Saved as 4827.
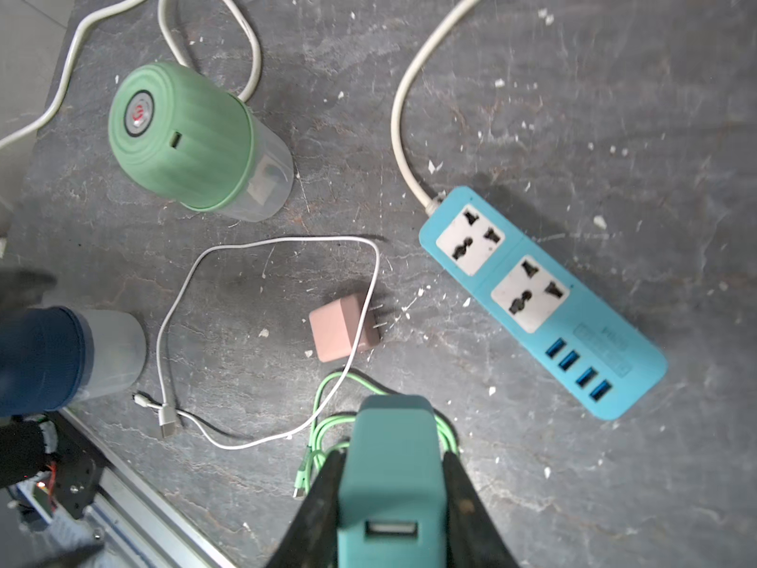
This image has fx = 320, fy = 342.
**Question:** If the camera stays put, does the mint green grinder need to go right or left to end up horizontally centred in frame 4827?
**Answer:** right

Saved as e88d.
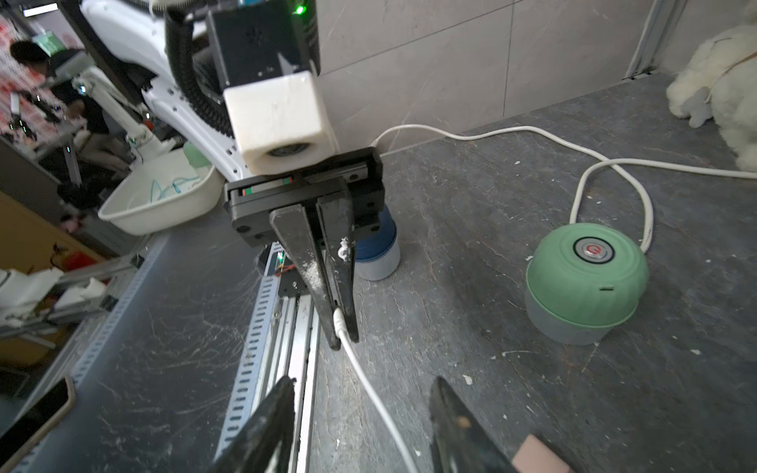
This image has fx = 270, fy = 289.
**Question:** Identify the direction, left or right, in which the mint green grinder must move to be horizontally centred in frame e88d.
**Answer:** left

